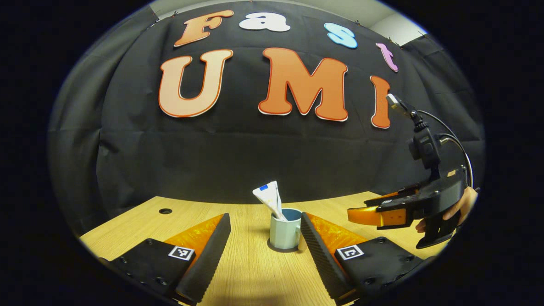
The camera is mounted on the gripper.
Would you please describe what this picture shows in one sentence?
A fisheye view shows gripper jaws in front of a pale blue cup holding a white tube on a wooden table, with another gripper device at the right and large letters reading "Fast UMI" on a black backdrop.
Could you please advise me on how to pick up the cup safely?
Grip the cup gently around its sides and keep it upright so that its contents don't tip out.
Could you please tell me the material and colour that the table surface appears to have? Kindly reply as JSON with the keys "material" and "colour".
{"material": "wood", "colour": "light brown"}
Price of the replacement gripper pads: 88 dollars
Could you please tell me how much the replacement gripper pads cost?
The replacement gripper pads cost 88 dollars.
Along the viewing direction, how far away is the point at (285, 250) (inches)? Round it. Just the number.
13
